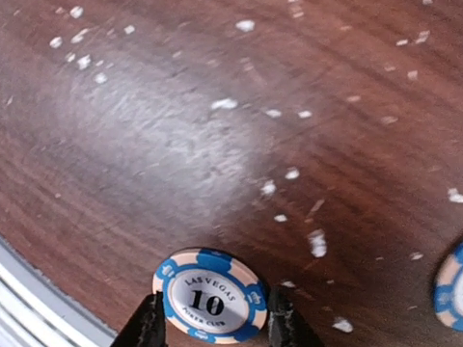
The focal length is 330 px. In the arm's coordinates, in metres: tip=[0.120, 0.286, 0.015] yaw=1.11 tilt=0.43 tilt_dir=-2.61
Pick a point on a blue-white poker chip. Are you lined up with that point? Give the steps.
Blue-white poker chip: pixel (215, 300)
Where the gripper would land: (217, 305)
Error right in the picture ≈ -0.001 m
Error up in the picture ≈ 0.003 m
Picture right, in the arm's axes = (cos(yaw), sin(yaw)) = (cos(1.11), sin(1.11)) = (0.445, 0.896)
Picture up, in the arm's axes = (-sin(yaw), cos(yaw)) = (-0.896, 0.445)
Move = error right × picture right + error up × picture up = -0.001 × (0.445, 0.896) + 0.003 × (-0.896, 0.445) = (-0.003, 0.000) m
Target = tip + move = (0.120, 0.286) + (-0.003, 0.000) = (0.117, 0.286) m
Length of the move = √((-0.003)² + 0.000²) = 0.003 m
Lined up (within 0.02 m)? 0.003 < 0.02, so yes
